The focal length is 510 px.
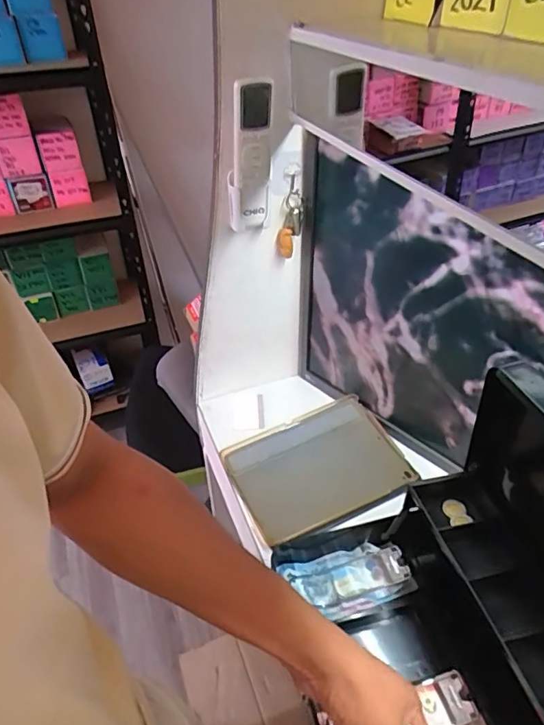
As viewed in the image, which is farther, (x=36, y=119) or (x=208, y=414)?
(x=36, y=119)

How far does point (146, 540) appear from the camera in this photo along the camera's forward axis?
39.0cm

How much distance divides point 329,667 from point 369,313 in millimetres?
441

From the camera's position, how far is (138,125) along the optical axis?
4.601ft

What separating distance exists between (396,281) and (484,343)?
0.575ft

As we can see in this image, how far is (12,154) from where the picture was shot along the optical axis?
115.2 centimetres

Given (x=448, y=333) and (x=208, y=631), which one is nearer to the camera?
(x=448, y=333)

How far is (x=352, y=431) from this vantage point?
78.7cm

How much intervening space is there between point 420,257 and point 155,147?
1052mm

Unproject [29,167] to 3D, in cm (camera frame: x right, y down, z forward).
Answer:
(-56.6, -45.5, 117.6)

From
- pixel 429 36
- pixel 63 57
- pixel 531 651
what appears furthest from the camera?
pixel 63 57

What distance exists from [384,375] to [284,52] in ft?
1.423

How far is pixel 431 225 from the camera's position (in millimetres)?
573

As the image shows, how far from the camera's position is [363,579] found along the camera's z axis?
2.004ft

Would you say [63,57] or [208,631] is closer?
[63,57]

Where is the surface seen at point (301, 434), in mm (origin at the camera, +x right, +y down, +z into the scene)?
(45, 111, 782)

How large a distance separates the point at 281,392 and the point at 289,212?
1.090 ft

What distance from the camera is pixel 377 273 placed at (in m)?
0.732

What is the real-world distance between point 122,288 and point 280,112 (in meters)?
1.019

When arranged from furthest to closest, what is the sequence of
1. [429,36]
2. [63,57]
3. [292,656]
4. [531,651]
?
[63,57] > [429,36] > [531,651] > [292,656]

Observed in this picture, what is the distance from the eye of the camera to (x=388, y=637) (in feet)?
1.840

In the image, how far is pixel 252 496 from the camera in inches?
27.56

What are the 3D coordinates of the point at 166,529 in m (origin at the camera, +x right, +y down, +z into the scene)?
(-0.083, 0.130, 0.397)
